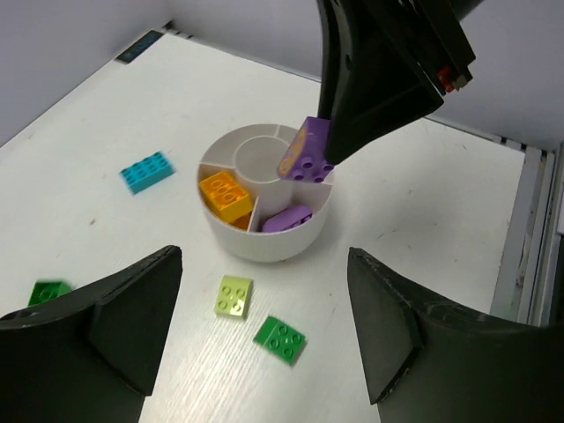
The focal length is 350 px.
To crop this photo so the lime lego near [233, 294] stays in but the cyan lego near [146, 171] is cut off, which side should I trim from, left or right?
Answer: Left.
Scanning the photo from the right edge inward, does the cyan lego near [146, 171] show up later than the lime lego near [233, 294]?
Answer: Yes.
